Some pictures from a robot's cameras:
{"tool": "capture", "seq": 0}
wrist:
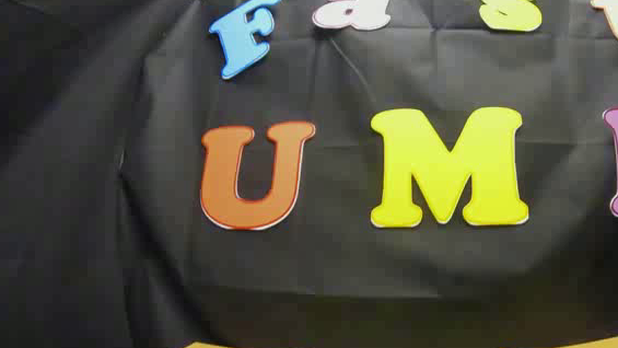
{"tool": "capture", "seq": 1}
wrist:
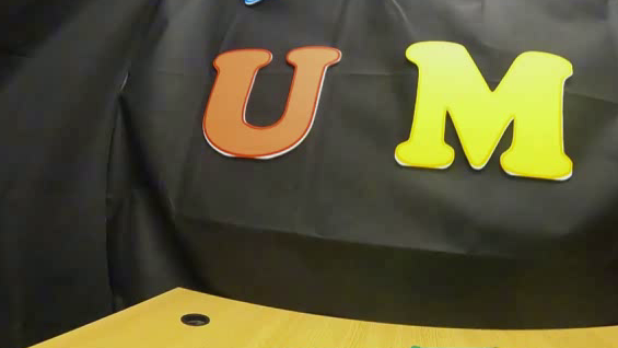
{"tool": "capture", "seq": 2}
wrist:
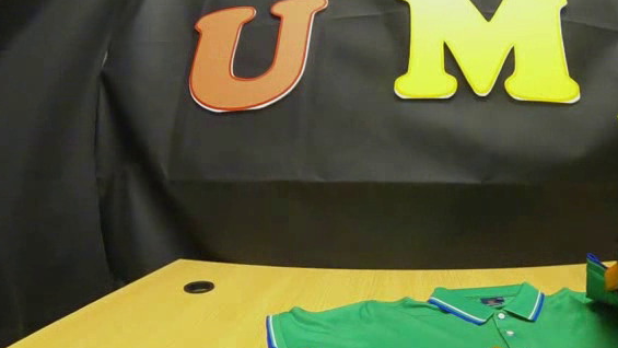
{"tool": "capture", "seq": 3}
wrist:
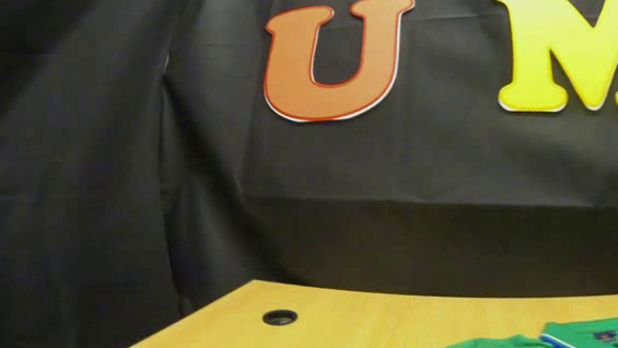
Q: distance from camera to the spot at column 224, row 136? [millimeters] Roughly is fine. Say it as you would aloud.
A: Six hundred seventy millimetres.
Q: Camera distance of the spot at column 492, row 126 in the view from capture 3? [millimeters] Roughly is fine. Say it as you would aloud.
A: Four hundred seventy-two millimetres.
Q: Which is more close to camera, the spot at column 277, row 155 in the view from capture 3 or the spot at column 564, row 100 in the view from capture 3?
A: The spot at column 564, row 100 in the view from capture 3.
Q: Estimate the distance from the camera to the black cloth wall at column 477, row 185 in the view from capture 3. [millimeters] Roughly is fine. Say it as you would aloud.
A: Four hundred seventy-one millimetres.
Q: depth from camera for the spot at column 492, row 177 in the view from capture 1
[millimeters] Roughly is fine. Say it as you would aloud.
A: Five hundred fifty-three millimetres.
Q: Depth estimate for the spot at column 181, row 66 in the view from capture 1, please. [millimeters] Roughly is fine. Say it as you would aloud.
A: Seven hundred ninety-five millimetres.
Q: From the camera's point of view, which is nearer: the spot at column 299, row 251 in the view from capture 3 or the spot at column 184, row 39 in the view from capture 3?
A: The spot at column 299, row 251 in the view from capture 3.
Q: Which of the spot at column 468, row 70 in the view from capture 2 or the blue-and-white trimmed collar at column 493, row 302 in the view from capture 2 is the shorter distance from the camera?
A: The blue-and-white trimmed collar at column 493, row 302 in the view from capture 2.
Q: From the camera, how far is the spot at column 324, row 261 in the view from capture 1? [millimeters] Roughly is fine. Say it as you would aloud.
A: Six hundred twenty-five millimetres.
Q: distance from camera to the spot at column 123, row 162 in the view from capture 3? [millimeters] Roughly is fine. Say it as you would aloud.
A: Six hundred forty-one millimetres.
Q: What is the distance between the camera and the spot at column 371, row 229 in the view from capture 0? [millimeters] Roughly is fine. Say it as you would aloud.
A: Seven hundred four millimetres.
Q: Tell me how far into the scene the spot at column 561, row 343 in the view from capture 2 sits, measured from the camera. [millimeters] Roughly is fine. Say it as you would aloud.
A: Two hundred forty-six millimetres.
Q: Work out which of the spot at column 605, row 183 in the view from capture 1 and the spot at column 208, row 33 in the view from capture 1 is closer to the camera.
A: The spot at column 605, row 183 in the view from capture 1.
